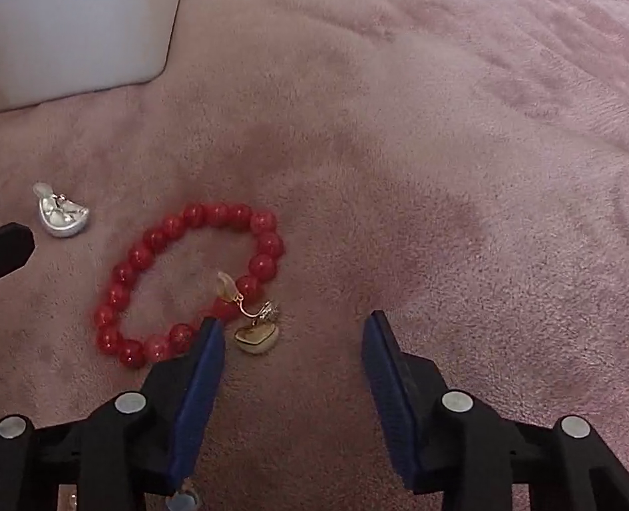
The estimated depth of the surface at [48, 143] from the camera is 18.1 centimeters.
Between the surface at [488, 194] and the surface at [397, 387], the one closer to the camera is the surface at [397, 387].
Of the surface at [331, 256] and the surface at [319, 508], the camera is closer to the surface at [319, 508].
